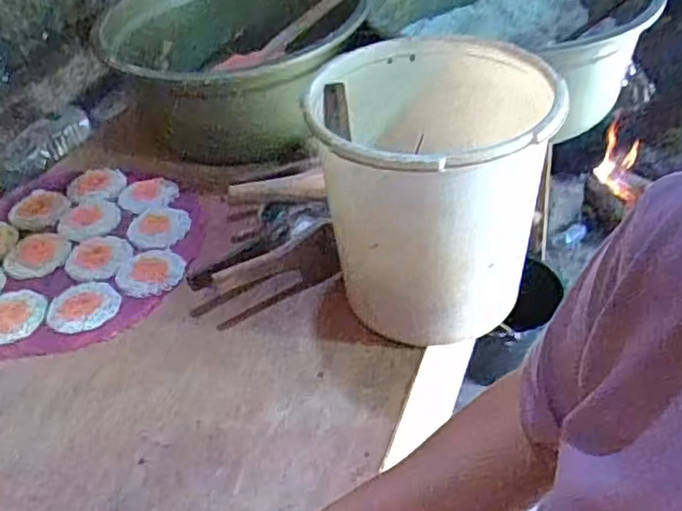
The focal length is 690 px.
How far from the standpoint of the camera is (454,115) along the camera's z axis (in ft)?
2.405

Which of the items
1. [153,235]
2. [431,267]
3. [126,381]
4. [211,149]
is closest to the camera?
[431,267]

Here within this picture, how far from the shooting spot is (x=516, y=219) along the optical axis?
2.044ft

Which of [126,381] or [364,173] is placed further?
[126,381]

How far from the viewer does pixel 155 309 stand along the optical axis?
0.791 metres

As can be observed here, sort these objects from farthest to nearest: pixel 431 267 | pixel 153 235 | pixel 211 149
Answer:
pixel 211 149
pixel 153 235
pixel 431 267

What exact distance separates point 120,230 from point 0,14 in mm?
505

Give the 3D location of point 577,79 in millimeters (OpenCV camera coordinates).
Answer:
(312, -232, 909)

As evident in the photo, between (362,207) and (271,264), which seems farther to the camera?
(271,264)

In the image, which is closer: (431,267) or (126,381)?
(431,267)

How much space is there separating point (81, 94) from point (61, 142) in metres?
0.104

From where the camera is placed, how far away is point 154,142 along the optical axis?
40.82 inches

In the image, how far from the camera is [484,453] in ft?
1.498

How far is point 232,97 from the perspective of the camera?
929 mm

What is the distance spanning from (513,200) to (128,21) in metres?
0.843

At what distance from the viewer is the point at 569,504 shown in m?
0.304

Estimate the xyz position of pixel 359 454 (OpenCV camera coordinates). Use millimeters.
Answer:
(17, 184, 637)

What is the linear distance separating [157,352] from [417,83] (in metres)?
0.405

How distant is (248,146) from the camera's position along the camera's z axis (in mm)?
1047

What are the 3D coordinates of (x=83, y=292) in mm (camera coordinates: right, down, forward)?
(-307, 44, 821)

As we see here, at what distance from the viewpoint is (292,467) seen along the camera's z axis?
0.632 meters

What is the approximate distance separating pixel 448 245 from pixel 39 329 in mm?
475

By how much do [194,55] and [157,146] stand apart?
1.010ft
